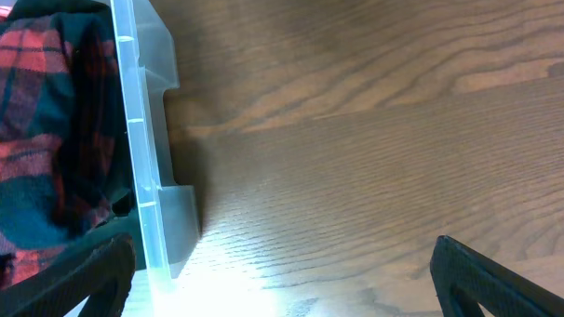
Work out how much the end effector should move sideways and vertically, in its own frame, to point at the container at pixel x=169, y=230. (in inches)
Left: 3.0 in; down: 2.4 in.
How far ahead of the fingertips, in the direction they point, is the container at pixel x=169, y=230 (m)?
Around 0.087 m.
